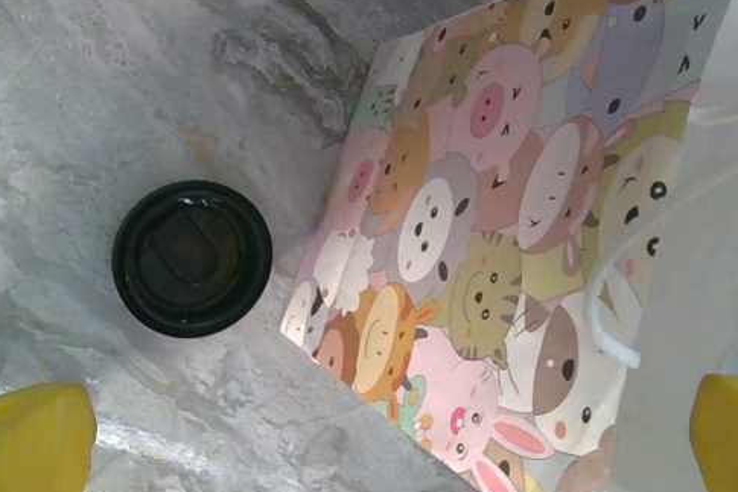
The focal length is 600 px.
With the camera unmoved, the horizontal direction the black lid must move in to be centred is right.
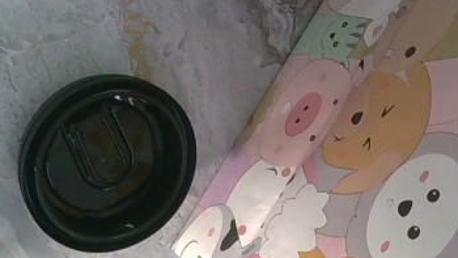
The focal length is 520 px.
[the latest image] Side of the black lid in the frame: left.
